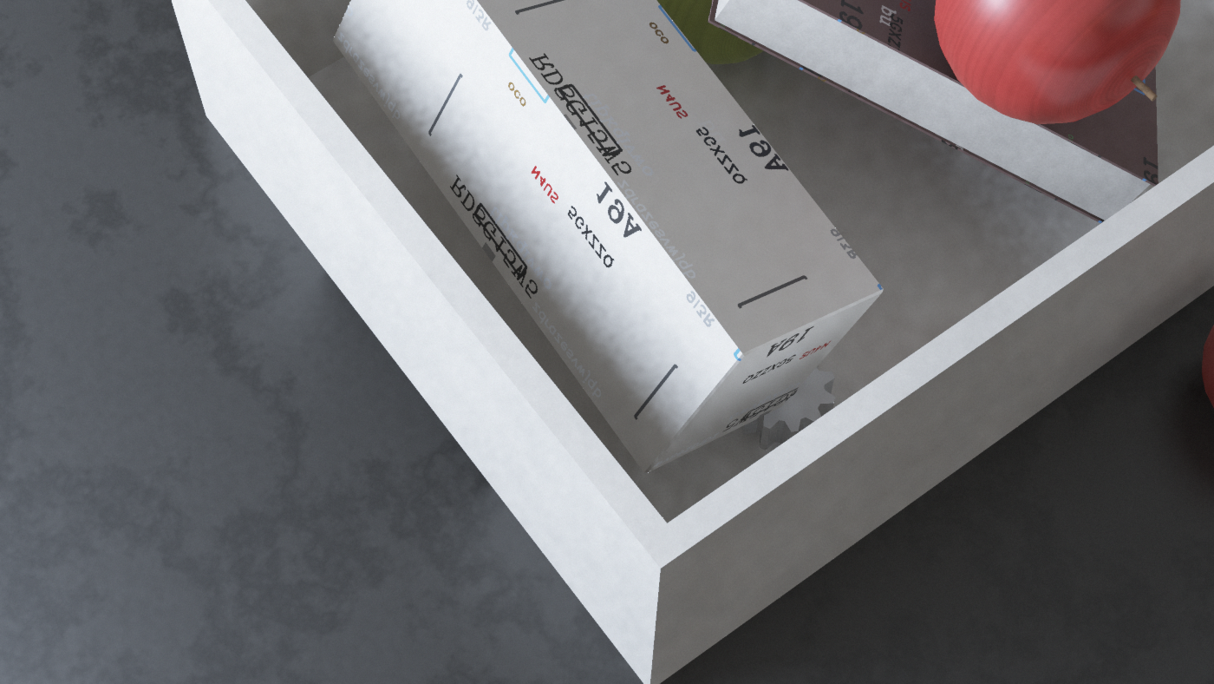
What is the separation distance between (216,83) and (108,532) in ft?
0.570

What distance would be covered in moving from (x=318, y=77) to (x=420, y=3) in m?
0.134

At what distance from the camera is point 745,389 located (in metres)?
0.674

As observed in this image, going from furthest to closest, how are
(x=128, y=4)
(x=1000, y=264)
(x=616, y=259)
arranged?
(x=128, y=4)
(x=1000, y=264)
(x=616, y=259)

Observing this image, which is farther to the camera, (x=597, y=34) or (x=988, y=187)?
(x=988, y=187)

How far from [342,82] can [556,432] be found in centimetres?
25.9

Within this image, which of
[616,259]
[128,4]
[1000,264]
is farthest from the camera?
[128,4]

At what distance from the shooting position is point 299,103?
0.676m

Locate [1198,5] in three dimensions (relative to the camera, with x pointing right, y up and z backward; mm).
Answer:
(249, 141, -842)

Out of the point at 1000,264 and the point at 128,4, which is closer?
the point at 1000,264

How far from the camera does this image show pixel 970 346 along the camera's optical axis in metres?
0.635

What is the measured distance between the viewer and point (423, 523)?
0.735 metres

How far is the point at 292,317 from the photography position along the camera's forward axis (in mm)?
774

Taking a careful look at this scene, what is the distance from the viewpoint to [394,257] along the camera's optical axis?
670mm

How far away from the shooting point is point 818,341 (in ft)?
2.235

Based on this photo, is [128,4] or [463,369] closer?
[463,369]

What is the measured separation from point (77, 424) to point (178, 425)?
38 millimetres

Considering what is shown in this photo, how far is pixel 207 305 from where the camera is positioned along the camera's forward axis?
77.6 cm

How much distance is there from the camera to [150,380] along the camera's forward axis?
0.761 meters

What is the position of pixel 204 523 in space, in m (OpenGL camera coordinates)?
(-0.148, -0.067, -0.734)

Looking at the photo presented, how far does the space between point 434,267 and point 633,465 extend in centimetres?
13.6

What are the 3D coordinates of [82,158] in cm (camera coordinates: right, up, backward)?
(-21.1, 7.4, -80.6)

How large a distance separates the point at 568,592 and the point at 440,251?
14.6 cm
